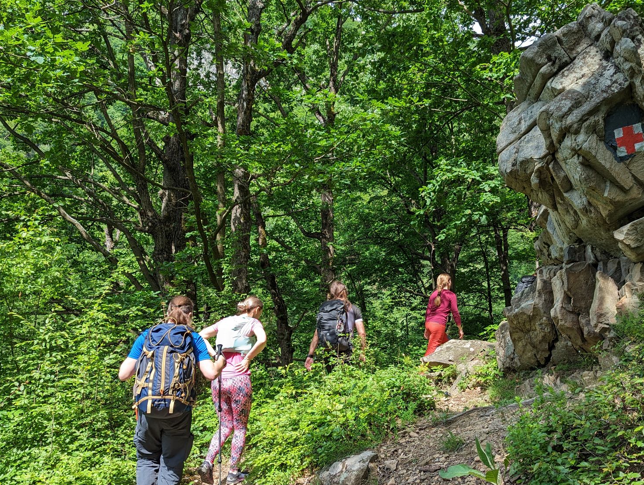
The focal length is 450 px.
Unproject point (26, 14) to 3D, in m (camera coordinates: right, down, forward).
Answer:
(-4.36, -3.36, 7.18)

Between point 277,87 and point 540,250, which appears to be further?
point 277,87

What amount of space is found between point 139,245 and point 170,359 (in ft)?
23.5

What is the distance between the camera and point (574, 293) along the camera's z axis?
6.23 metres

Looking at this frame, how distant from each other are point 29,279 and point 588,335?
845 cm

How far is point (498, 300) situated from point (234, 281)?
12750 millimetres

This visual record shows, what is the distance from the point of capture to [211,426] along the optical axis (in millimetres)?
6390

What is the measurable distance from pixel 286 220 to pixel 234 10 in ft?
22.4

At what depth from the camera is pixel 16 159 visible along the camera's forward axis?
11.5 meters

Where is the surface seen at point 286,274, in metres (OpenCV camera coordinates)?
(-1.10, 1.05, 14.38)

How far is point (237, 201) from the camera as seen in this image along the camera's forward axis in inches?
373

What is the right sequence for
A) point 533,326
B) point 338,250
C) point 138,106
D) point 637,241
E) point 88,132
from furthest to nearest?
point 338,250, point 88,132, point 138,106, point 533,326, point 637,241

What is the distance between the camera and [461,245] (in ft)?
45.2

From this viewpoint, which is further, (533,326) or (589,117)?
(533,326)

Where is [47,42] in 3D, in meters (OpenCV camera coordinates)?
(-4.13, -3.00, 7.27)

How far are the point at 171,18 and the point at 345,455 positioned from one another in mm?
7675

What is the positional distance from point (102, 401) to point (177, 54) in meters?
5.90

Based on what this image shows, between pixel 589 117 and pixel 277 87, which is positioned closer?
pixel 589 117

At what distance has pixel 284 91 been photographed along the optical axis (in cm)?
964

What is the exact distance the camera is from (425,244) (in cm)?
1377

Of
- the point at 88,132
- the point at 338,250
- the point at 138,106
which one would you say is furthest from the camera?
the point at 338,250

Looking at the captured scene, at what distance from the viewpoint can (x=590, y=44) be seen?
20.0 feet

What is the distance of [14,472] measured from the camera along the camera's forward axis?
15.8ft
